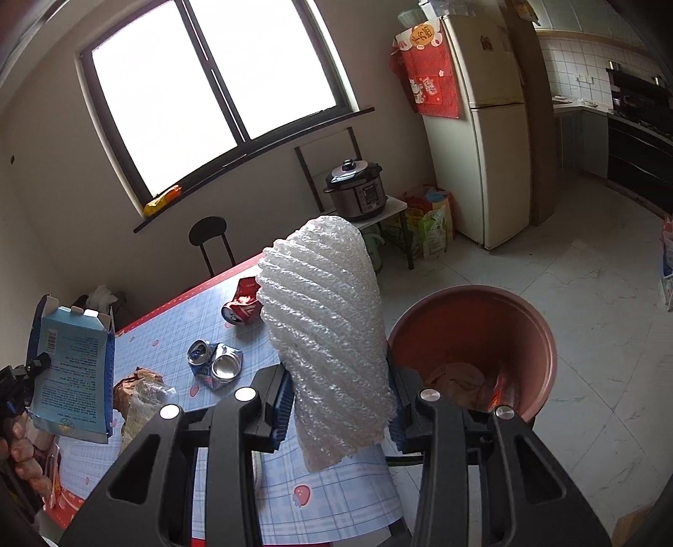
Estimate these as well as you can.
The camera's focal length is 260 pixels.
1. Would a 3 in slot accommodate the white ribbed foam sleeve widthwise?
yes
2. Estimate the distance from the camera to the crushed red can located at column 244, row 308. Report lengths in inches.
I'd estimate 17.5 in.
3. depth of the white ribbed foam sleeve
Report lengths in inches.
3.9 in or so.
